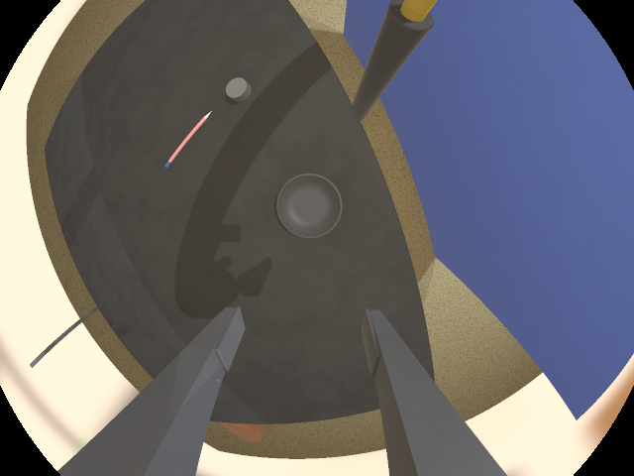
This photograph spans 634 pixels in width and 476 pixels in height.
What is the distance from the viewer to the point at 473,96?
0.369 m

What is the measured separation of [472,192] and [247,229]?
27.50 inches

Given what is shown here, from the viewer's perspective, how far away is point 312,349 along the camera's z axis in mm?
459

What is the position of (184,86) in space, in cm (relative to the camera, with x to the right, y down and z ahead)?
(-25.7, -29.4, 29.5)

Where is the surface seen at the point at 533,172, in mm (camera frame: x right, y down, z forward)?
(471, -143, 289)

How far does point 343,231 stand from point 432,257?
3.734ft

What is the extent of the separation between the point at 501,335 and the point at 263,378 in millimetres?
2313

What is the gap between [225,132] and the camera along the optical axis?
32.5cm

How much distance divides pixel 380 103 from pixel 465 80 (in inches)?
28.66

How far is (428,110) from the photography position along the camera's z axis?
620 mm

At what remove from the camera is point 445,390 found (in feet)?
5.683

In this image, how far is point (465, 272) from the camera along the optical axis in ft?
2.811

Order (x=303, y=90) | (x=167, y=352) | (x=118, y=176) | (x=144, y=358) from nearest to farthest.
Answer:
(x=303, y=90), (x=118, y=176), (x=167, y=352), (x=144, y=358)

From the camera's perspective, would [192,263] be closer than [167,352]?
Yes

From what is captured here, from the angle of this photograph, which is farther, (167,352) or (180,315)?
(167,352)

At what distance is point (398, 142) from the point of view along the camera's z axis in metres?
1.066

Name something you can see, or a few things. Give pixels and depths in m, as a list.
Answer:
- bowl (309, 205): 0.355 m
- cylinder (238, 89): 0.280 m
- pen (186, 139): 0.323 m

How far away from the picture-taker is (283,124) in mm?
319
